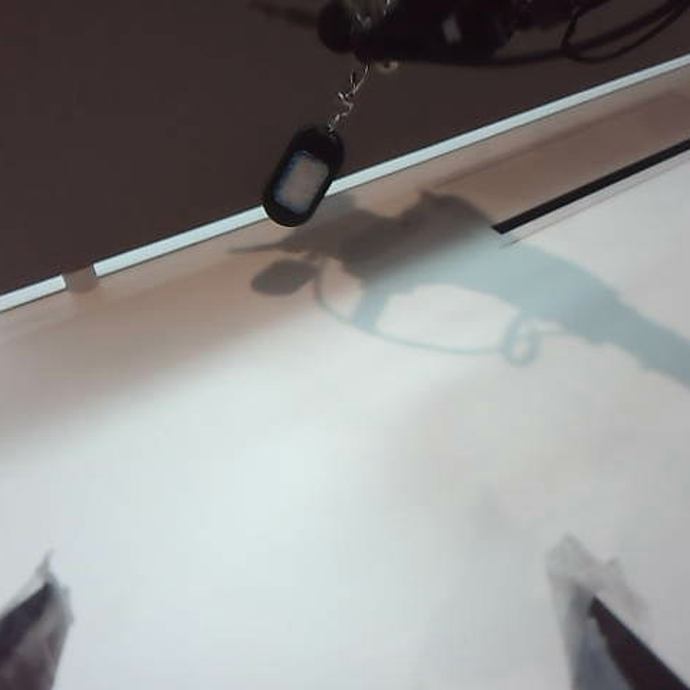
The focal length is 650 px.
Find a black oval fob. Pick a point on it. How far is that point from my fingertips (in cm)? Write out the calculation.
Where the fingertips would meet: at (309, 608), depth: about 9.5 cm
Black oval fob: at (311, 161), depth: about 46.1 cm
Ahead = object depth - fingertip depth = 46.1 - 9.5 = 36.6 cm
Right of the fingertips: about -3.4 cm
Down from the fingertips: about -16.9 cm
Total distance = sqrt(ahead^2 + right^2 + down^2) = sqrt(36.6^2 + (-3.4)^2 + (-16.9)^2) = 40.5 cm
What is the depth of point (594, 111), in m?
0.743
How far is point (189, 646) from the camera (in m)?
0.321
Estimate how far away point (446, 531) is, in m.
0.367
